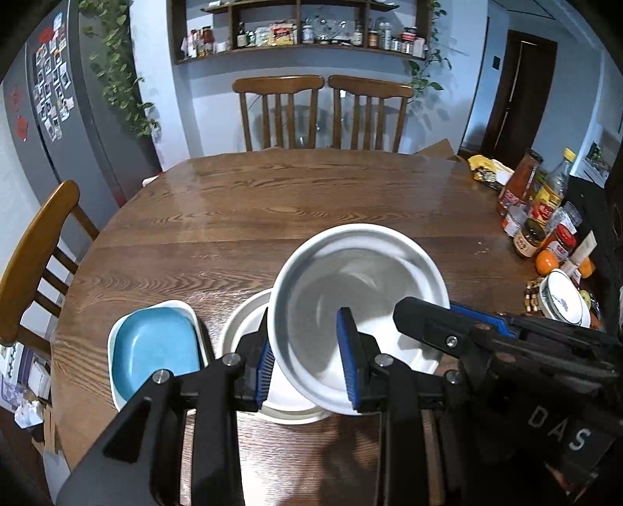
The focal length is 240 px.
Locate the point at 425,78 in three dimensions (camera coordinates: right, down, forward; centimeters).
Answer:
(63.1, -98.8, 95.8)

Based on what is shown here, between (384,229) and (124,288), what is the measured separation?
0.399 m

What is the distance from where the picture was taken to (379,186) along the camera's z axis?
480mm

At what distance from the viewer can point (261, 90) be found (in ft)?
3.015

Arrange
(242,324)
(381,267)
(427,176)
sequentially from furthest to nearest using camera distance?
(427,176) → (242,324) → (381,267)

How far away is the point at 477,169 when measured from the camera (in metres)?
0.519

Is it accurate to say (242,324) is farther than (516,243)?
No

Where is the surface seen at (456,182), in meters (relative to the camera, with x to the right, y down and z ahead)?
(0.373, -0.185, 0.519)

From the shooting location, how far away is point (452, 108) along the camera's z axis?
1.102 metres

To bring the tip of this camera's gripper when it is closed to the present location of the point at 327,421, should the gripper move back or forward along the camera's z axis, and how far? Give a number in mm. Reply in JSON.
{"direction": "forward", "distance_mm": 75}

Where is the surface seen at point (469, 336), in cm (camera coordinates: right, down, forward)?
(5.9, 3.1, 7.2)

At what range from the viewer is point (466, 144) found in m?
2.631

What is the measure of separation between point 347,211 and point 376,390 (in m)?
0.377

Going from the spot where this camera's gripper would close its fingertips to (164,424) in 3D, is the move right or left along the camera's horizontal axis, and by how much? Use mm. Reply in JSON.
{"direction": "left", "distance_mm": 42}

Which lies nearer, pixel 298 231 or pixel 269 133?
pixel 298 231

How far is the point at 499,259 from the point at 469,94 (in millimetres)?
1359

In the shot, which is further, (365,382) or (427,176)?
(427,176)

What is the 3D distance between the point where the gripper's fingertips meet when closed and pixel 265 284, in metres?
0.199

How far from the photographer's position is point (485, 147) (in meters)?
2.554

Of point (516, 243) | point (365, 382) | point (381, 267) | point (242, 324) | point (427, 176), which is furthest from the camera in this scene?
point (427, 176)

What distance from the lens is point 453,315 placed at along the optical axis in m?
0.086

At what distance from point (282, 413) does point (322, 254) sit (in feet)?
0.487

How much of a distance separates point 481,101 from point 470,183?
3.022 metres

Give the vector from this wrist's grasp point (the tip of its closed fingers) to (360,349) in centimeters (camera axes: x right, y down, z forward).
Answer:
(1.9, 0.2, -4.4)

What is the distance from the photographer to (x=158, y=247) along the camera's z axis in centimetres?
35.8

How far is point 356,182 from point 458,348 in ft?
1.482

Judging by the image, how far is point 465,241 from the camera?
15.00 inches
